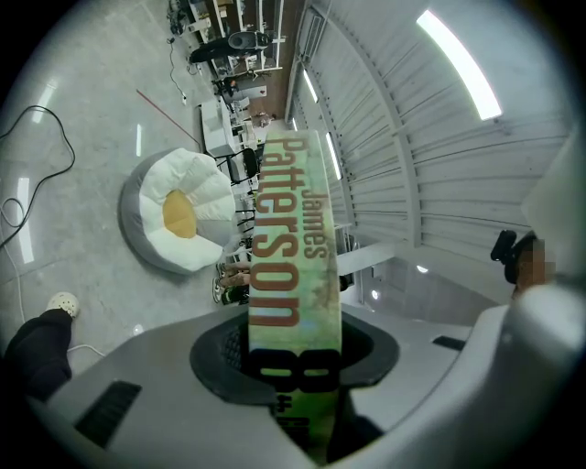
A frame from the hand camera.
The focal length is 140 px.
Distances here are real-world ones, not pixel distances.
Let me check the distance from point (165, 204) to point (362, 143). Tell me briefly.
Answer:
Estimated: 3.54 m.
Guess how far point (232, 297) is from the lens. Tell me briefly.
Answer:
Close to 1.53 m.
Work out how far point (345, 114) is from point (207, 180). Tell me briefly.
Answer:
That's roughly 3.62 m.
